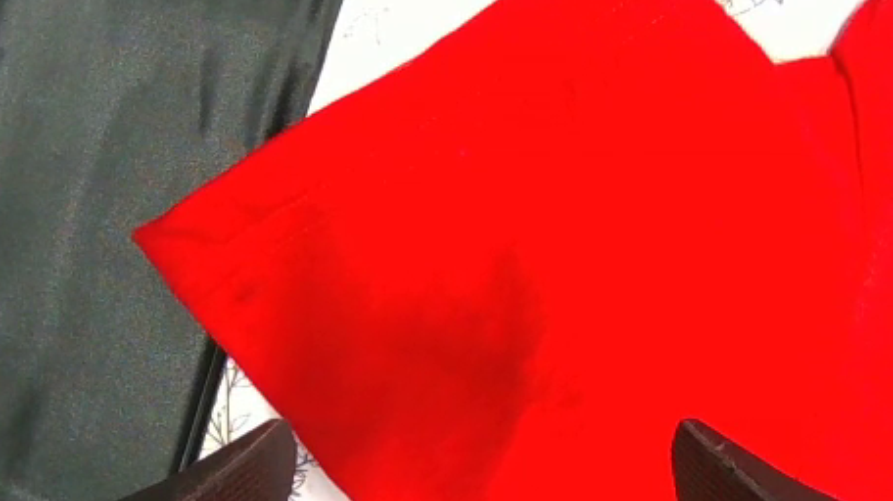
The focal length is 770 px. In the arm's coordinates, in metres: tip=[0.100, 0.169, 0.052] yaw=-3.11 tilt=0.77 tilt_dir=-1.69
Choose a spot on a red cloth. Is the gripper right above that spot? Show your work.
Red cloth: pixel (590, 229)
Where the gripper would land: (459, 399)
Error right in the picture: about 0.031 m
Error up in the picture: about 0.040 m
Picture right, in the arm's axes = (cos(yaw), sin(yaw)) = (cos(-3.11), sin(-3.11)) = (-1.000, -0.032)
Picture up, in the arm's axes = (-sin(yaw), cos(yaw)) = (0.032, -1.000)
Move = error right * picture right + error up * picture up = 0.031 * (-1.000, -0.032) + 0.040 * (0.032, -1.000) = (-0.030, -0.041) m
Target = tip + move = (0.100, 0.169) + (-0.030, -0.041) = (0.070, 0.128) m
Length of the move = sqrt((-0.030)^2 + (-0.041)^2) = 0.051 m
Lined up (within 0.02 m)? 0.051 >= 0.02, so no
